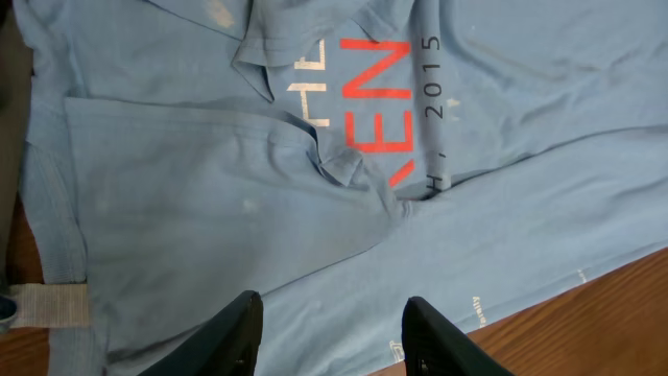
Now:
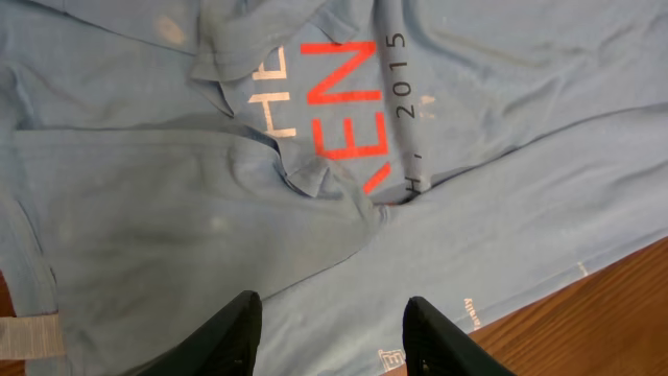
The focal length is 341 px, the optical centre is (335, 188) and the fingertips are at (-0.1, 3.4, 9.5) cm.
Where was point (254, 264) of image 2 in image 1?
[280, 249]
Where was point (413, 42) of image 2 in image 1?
[445, 47]
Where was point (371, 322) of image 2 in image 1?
[385, 313]
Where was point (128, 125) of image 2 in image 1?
[172, 102]
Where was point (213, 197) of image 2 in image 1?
[247, 179]
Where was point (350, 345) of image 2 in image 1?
[364, 334]
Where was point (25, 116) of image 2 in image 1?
[74, 84]
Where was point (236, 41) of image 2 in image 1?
[289, 28]
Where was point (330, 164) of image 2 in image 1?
[363, 156]
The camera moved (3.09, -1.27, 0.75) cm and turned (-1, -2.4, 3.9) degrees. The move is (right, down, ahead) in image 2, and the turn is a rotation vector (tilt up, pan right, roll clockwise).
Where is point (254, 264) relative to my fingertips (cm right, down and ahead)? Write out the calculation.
Match in image 1: (280, 249)
Lens distortion: small
With the camera's turn undone = (280, 249) rotated by (1, 2.4, -3.9) degrees = (299, 246)
Disparity in x = 299 - 254 = 45 px
Pixels from centre = 299 - 335 = -36 px
Depth = (focal length × move right - pixels from centre × move ahead) / disparity = (341 × 3.09 - (-36) × 0.75) / 45 = (1053.69 - (-27)) / 45 = 1080.69 / 45 = 24.0 cm
Right of the camera = (x - centre x) × depth / focal length = (254 - 335) × 24.0 / 341 = -5.7 cm
Down from the camera = (y - centre y) × depth / focal length = (264 - 188) × 24.0 / 341 = 5.3 cm
From the fingertips = (right, down, depth) - fingertips = (-5.7, 5.3, 24.0) - (-0.1, 3.4, 9.5) = (-5.6, 1.9, 14.5) cm
Is that point where the fingertips would close? no
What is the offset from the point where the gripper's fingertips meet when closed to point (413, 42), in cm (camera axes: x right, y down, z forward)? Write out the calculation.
Match in image 1: (445, 47)
Lens distortion: small
With the camera's turn undone = (445, 47) rotated by (1, 2.4, -3.9) degrees = (452, 30)
Disparity in x = 452 - 413 = 39 px
Pixels from centre = 452 - 335 = 117 px
Depth = (focal length × move right - pixels from centre × move ahead) / disparity = (341 × 3.09 - 117 × 0.75) / 39 = (1053.69 - 87.75) / 39 = 965.94 / 39 = 24.8 cm
Right of the camera = (x - centre x) × depth / focal length = (413 - 335) × 24.8 / 341 = 5.7 cm
Down from the camera = (y - centre y) × depth / focal length = (42 - 188) × 24.8 / 341 = -10.6 cm
From the fingertips = (right, down, depth) - fingertips = (5.7, -10.6, 24.8) - (-0.1, 3.4, 9.5) = (5.8, -14.0, 15.3) cm
Is that point where the fingertips would close? no
